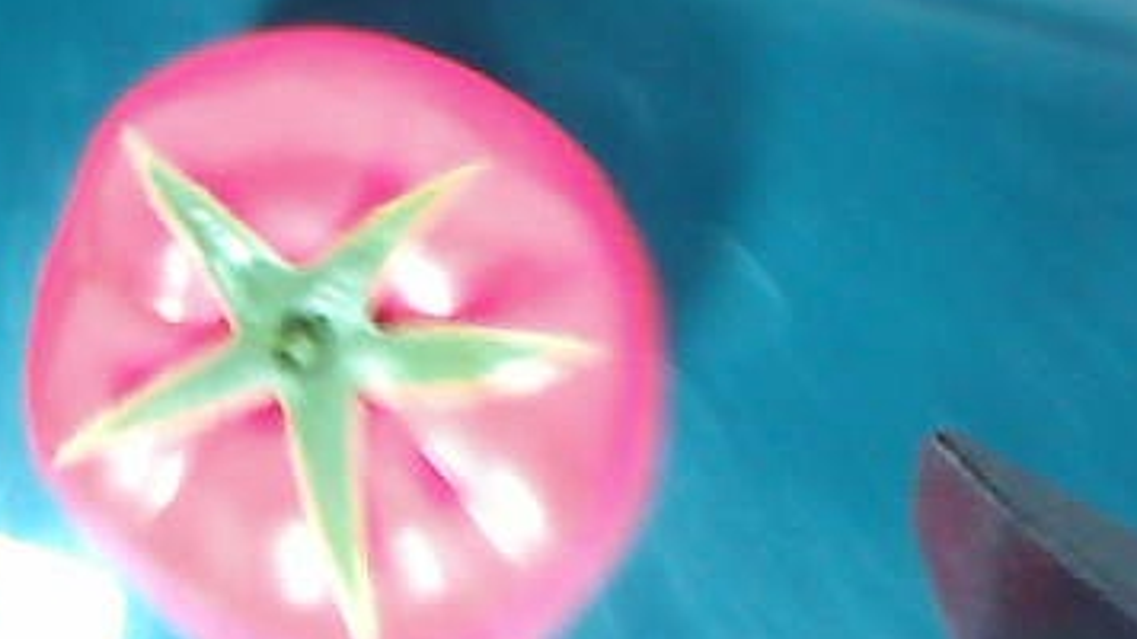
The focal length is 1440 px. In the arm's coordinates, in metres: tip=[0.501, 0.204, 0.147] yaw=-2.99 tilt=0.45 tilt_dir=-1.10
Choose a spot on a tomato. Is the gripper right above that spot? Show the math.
Tomato: pixel (346, 365)
Spot straight below the gripper: (434, 431)
Offset right in the picture ≈ -0.010 m
Offset up in the picture ≈ 0.007 m
Picture right, in the arm's axes = (cos(yaw), sin(yaw)) = (cos(-2.99), sin(-2.99)) = (-0.989, -0.151)
Picture up, in the arm's axes = (-sin(yaw), cos(yaw)) = (0.151, -0.989)
Move = offset right * picture right + offset up * picture up = -0.010 * (-0.989, -0.151) + 0.007 * (0.151, -0.989) = (0.011, -0.005) m
New position = tip + move = (0.501, 0.204) + (0.011, -0.005) = (0.512, 0.199) m
Distance to move = sqrt(0.011^2 + (-0.005)^2) = 0.012 m
Lined up (within 0.02 m)? 0.012 < 0.02, so yes
